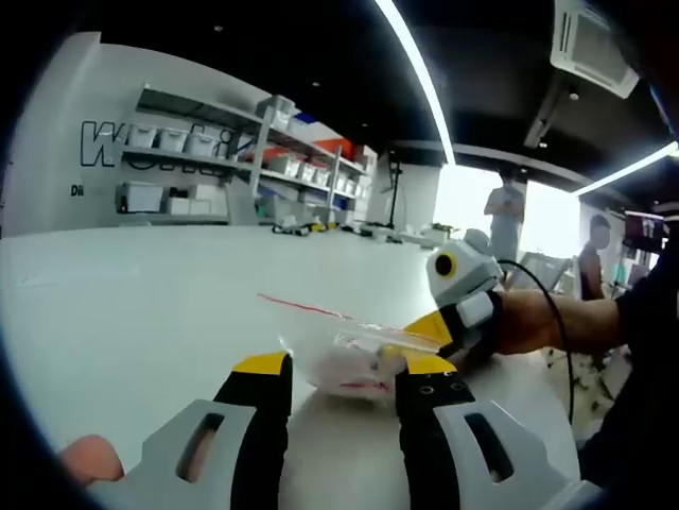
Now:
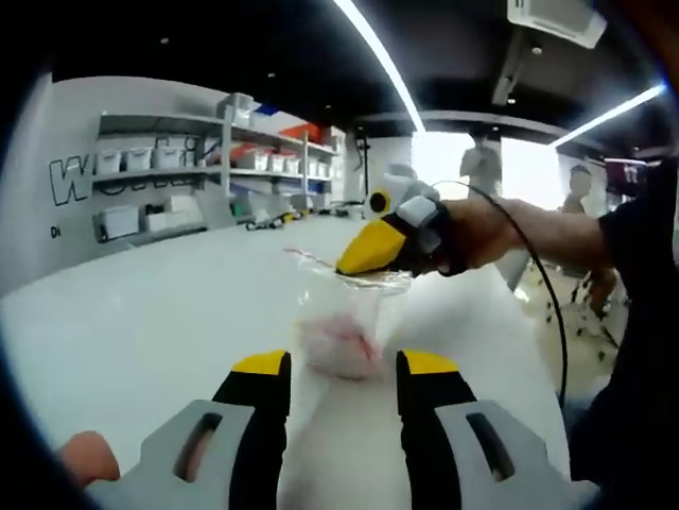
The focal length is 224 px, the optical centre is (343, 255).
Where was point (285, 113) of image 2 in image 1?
[323, 124]
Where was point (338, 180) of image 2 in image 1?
[363, 199]
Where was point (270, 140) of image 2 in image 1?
[303, 148]
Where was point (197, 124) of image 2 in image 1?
[236, 118]
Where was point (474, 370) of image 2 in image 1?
[504, 401]
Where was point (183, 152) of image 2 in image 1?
[217, 143]
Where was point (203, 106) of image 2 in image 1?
[244, 102]
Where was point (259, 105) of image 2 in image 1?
[299, 112]
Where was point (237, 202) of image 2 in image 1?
[261, 203]
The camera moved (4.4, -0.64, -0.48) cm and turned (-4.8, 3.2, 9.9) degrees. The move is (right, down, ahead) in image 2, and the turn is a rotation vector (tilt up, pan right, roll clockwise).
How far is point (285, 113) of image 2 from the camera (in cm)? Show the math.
Match in image 1: (323, 124)
Lens distortion: too large to triangulate
Depth ≈ 358.0 cm
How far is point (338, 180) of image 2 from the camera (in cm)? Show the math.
Match in image 1: (363, 199)
Lens distortion: small
Without the rotation = (363, 199) rotated by (4.8, -3.2, -9.9) degrees = (339, 177)
Disparity in y = 177 - 180 = -3 px, too small to triangulate
Depth ≈ 488.5 cm
